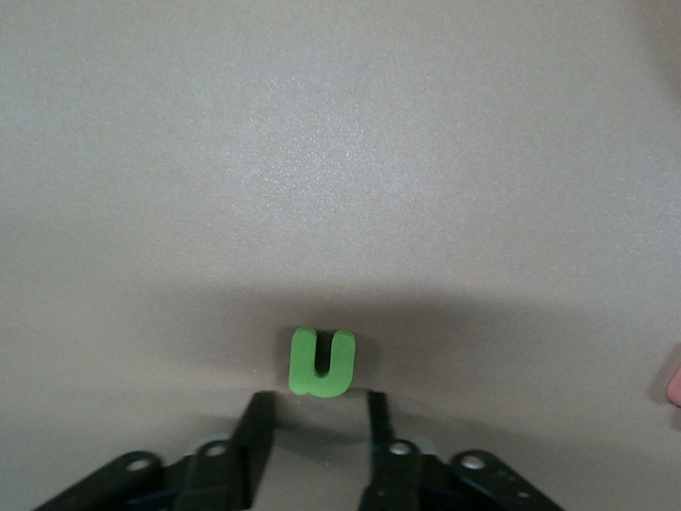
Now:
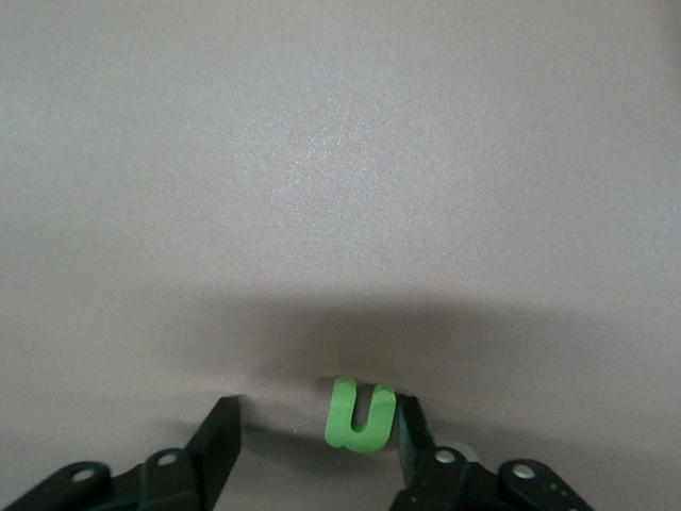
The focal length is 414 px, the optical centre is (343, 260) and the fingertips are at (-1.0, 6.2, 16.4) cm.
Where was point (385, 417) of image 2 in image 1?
[346, 361]
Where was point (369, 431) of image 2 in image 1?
[331, 376]
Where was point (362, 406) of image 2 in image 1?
[323, 352]
